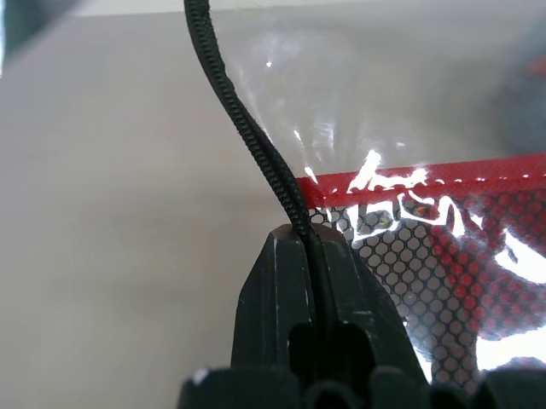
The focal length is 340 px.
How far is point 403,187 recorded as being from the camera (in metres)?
0.110

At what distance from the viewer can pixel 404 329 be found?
6.4 centimetres

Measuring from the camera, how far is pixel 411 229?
10.7cm

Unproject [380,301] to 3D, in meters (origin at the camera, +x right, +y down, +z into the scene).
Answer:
(0.021, 0.019, 0.066)

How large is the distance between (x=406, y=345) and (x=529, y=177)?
0.291 feet

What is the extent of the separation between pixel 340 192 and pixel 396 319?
52 mm

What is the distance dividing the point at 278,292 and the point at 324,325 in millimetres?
11

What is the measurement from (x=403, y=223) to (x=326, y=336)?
0.057 metres

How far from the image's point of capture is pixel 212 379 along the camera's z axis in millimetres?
51

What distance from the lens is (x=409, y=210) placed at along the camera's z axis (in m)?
0.108

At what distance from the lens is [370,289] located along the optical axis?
68mm

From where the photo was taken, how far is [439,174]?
0.116 meters

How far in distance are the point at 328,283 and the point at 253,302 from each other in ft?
0.050

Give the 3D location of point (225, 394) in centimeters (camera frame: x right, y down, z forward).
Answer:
(-0.7, 2.8, 5.0)

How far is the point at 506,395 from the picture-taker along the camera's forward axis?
53 mm

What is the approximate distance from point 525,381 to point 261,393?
0.043 meters

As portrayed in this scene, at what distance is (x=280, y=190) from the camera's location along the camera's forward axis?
0.088m

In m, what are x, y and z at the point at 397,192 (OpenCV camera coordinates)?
(0.041, -0.004, 0.110)
